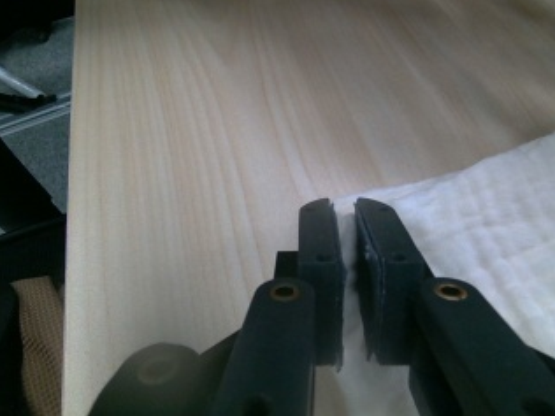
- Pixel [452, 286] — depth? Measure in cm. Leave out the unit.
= 7.0
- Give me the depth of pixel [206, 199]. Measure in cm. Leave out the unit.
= 13.5
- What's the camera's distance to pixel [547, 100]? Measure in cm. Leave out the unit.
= 12.7
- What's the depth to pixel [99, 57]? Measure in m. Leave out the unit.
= 0.188
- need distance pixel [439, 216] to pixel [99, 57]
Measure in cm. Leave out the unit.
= 17.3
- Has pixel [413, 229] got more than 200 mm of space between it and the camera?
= no
